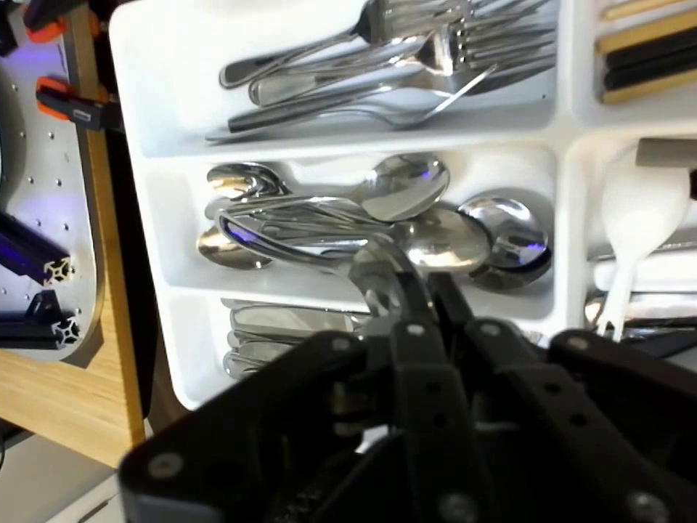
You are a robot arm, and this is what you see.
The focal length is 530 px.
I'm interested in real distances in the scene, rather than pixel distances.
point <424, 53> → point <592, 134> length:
0.105 meters
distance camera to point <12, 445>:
1.469 meters
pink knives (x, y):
pink knives not found
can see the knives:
true
